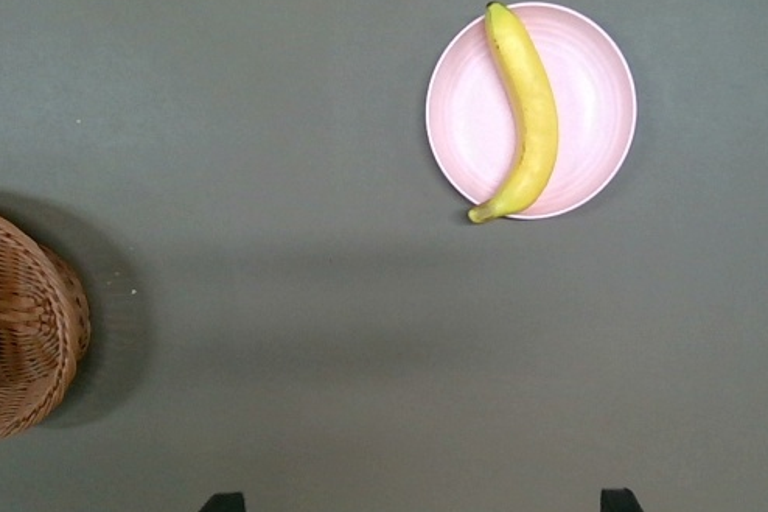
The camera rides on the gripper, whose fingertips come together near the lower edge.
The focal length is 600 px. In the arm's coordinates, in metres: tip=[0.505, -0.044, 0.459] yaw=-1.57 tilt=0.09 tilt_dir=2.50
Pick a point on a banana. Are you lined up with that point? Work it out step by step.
Banana: at (513, 52)
Spot straight below the gripper: (473, 255)
Gap right in the picture ≈ 0.039 m
Gap up in the picture ≈ 0.187 m
Picture right, in the arm's axes = (cos(yaw), sin(yaw)) = (cos(-1.57), sin(-1.57)) = (0.001, -1.000)
Picture up, in the arm's axes = (-sin(yaw), cos(yaw)) = (1.000, 0.001)
Move = gap right × picture right + gap up × picture up = 0.039 × (0.001, -1.000) + 0.187 × (1.000, 0.001) = (0.187, -0.039) m
New position = tip + move = (0.505, -0.044) + (0.187, -0.039) = (0.692, -0.083) m
Distance to move = √(0.187² + (-0.039)²) = 0.191 m
Lined up (within 0.02 m)? 0.191 ≥ 0.02, so no
